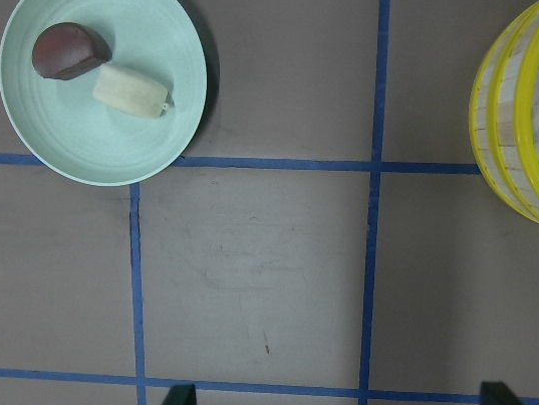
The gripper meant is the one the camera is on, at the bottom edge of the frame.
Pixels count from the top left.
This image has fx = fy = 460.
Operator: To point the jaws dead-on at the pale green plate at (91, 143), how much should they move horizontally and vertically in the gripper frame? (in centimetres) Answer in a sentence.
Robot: It's 21.9 cm to the left and 10.9 cm up.
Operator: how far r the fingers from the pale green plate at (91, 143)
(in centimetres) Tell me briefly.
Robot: My estimate: 40.0 cm.
